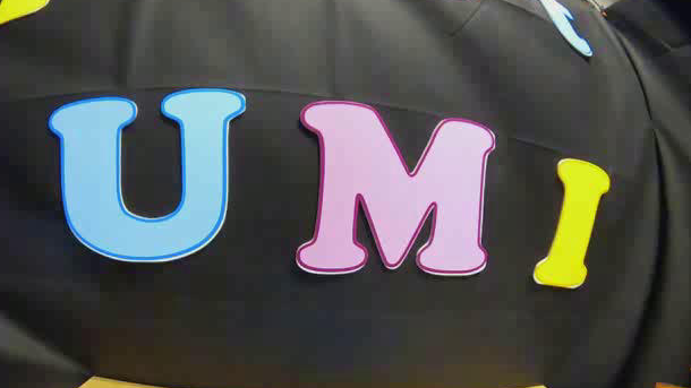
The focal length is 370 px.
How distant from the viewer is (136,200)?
0.506 metres

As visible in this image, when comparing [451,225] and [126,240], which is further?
[451,225]

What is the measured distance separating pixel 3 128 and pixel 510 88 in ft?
3.166

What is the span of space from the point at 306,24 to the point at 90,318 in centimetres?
71.6

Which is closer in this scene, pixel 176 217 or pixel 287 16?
pixel 176 217

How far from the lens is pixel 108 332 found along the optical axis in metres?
0.510

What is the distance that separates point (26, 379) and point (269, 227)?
0.621 meters

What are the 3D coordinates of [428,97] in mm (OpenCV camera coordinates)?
(155, -195, 619)

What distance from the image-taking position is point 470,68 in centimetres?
64.5

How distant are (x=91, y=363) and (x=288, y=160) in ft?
1.957

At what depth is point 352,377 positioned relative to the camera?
1.977ft

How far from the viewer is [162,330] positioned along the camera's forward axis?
53.2 centimetres

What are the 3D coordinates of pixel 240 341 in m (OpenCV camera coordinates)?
(-0.172, 0.284, 0.560)

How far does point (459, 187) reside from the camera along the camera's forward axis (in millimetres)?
619

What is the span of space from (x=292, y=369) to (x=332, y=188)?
36.9cm

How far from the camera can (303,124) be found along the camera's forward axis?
22.37 inches

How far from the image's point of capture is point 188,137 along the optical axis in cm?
52.8

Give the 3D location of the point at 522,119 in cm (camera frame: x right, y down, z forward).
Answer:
(36.8, -18.8, 66.3)

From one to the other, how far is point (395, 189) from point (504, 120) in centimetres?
29.4

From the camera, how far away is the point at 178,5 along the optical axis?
545mm

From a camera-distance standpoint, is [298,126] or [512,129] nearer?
[298,126]
